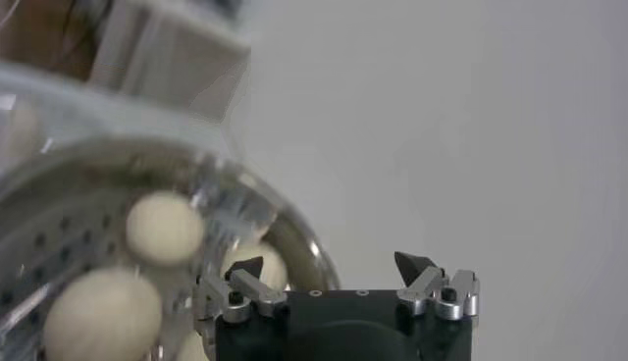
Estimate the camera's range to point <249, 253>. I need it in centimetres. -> 37.1 centimetres
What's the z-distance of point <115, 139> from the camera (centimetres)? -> 31.0 centimetres
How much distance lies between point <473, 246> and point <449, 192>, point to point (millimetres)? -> 83 millimetres
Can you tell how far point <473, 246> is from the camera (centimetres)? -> 44.8 centimetres
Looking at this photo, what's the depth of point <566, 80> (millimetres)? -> 401 millimetres
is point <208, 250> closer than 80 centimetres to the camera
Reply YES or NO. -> YES
